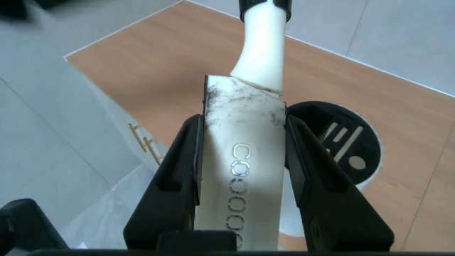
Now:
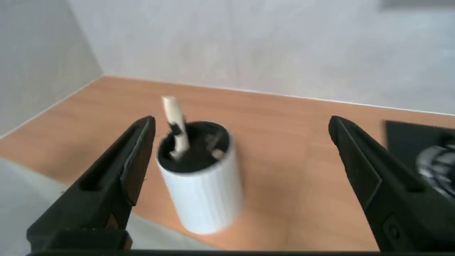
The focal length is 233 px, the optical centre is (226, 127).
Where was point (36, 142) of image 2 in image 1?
[110, 63]
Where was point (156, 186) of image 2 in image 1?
hidden
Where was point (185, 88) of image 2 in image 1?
hidden
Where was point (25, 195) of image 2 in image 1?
[94, 111]
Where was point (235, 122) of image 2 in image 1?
[334, 100]
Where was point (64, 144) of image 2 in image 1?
[136, 73]
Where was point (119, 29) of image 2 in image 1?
out of view
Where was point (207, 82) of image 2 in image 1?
[307, 37]
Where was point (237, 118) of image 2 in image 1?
[337, 95]
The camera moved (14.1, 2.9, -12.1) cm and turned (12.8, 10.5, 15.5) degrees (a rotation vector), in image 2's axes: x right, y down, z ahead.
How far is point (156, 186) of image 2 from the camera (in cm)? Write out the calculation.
Same point in image 1: hidden, so can't triangulate
Depth by eye ≈ 63.9 cm
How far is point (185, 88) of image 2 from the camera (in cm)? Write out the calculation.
Same point in image 1: hidden, so can't triangulate
Depth by eye ≈ 106.4 cm
